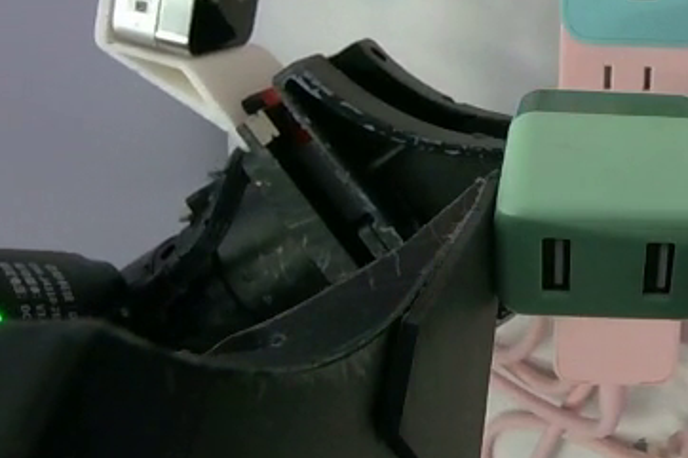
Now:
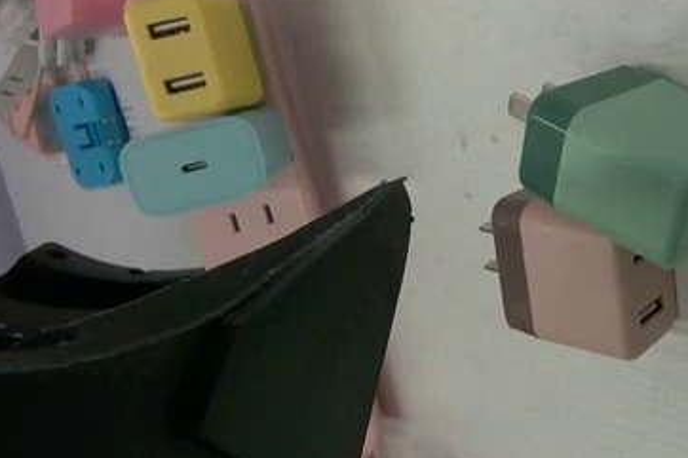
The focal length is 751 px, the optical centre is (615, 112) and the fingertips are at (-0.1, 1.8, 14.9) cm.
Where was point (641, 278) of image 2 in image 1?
out of view
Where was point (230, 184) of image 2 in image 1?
[670, 27]
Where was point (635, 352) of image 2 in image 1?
out of view
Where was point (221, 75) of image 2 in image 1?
out of view
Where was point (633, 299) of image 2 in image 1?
out of view
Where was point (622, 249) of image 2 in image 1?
out of view
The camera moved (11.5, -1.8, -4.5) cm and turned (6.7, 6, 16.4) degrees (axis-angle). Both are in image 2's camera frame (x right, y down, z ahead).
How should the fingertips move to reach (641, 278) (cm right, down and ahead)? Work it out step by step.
Same point in image 1: out of view, so can't triangulate
Estimated depth ≈ 19.4 cm
Right of the camera = (x - centre x) · depth / focal length = (641 - 615) · 19.4 / 751 = 0.7 cm
Down from the camera = (y - centre y) · depth / focal length = (278 - 112) · 19.4 / 751 = 4.3 cm
Offset = (right, down, depth) - fingertips = (0.7, 4.3, 19.4) - (-0.1, 1.8, 14.9) = (0.8, 2.5, 4.5) cm
Between the fingers? no
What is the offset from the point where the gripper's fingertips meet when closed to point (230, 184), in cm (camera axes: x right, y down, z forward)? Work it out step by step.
Same point in image 1: (670, 27)
Lens distortion: small
Corrected for the turn = (670, 27) rotated by (-6.7, -6, -16.4) degrees = (579, 113)
Parallax in x = 579 - 230 = 349 px
Pixels from centre = 579 - 615 = -36 px
Depth = (focal length · move right - pixels from centre · move ahead) / parallax = (751 · 11.5 - (-36) · (-4.5)) / 349 = (8636.5 - 162) / 349 = 8474.5 / 349 = 24.3 cm
Right of the camera ≈ -12.6 cm
Down from the camera ≈ 2.4 cm
Offset = (right, down, depth) - fingertips = (-12.6, 2.4, 24.3) - (-0.1, 1.8, 14.9) = (-12.5, 0.6, 9.4) cm
Between the fingers? no
